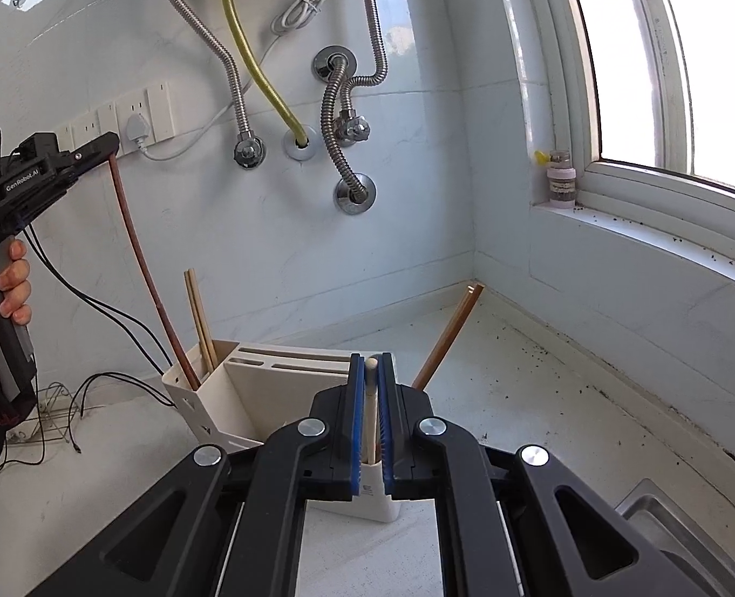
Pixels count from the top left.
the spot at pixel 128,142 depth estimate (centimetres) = 34.1
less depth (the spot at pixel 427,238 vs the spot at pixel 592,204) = spot at pixel 592,204
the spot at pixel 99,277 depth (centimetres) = 40.7
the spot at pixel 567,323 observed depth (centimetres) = 41.9
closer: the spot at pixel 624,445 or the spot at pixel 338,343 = spot at pixel 624,445
